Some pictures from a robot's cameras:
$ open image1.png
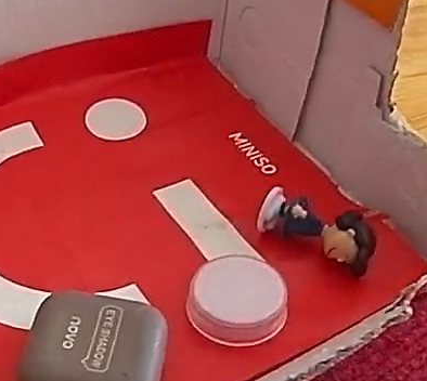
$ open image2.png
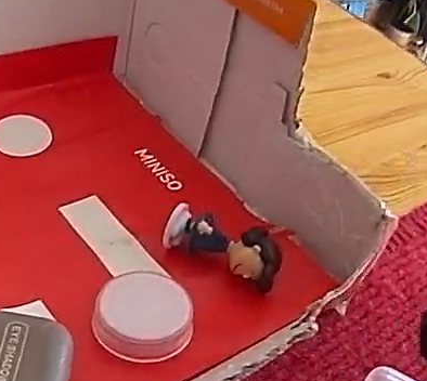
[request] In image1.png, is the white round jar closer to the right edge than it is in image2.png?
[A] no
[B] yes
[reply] [B] yes
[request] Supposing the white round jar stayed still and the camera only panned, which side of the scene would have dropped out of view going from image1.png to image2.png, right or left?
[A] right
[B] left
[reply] [B] left
